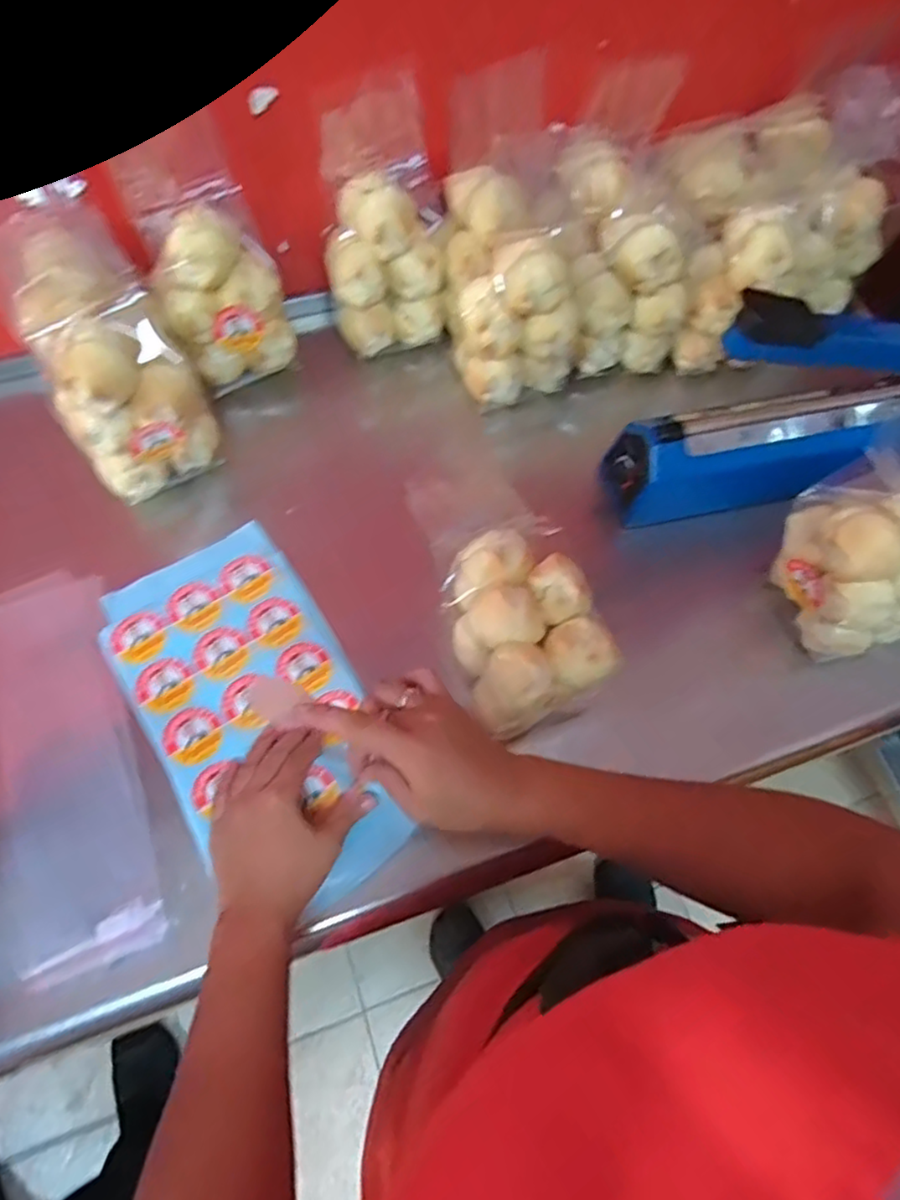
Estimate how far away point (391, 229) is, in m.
0.549
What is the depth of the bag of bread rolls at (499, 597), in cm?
52.6
